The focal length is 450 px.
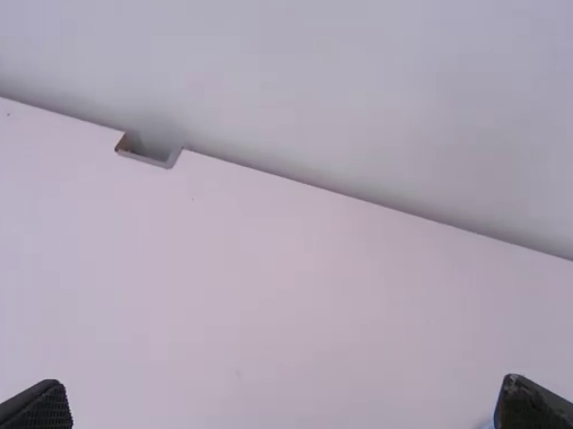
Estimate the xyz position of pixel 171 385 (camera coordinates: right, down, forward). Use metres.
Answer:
(-0.088, 0.131, 0.329)

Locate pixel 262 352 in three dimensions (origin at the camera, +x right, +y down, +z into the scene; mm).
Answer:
(-19, 112, 353)

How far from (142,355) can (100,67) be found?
0.291 m

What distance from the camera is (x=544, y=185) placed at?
1.363ft

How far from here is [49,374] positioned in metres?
0.322

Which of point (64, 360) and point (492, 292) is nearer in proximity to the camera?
point (64, 360)

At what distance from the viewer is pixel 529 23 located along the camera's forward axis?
1.026ft

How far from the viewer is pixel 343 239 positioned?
0.431 m

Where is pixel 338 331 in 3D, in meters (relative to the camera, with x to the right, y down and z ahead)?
(0.044, 0.100, 0.373)

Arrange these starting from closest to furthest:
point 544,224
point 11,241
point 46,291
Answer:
1. point 46,291
2. point 11,241
3. point 544,224

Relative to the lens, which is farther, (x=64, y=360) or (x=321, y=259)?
(x=321, y=259)

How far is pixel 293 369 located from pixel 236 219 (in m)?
0.153

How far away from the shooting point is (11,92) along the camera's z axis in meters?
0.510

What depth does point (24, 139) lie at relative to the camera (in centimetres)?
45.5

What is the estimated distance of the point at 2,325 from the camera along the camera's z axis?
1.112 feet

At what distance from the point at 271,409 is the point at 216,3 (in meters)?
0.324

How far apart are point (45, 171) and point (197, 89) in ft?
0.558

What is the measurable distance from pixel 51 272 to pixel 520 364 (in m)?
0.410

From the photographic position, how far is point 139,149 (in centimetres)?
52.2

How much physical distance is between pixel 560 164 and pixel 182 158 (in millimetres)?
357

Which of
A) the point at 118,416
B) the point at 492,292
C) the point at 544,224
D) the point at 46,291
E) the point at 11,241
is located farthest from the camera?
the point at 544,224

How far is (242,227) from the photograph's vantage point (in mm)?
424

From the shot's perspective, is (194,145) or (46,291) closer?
(46,291)
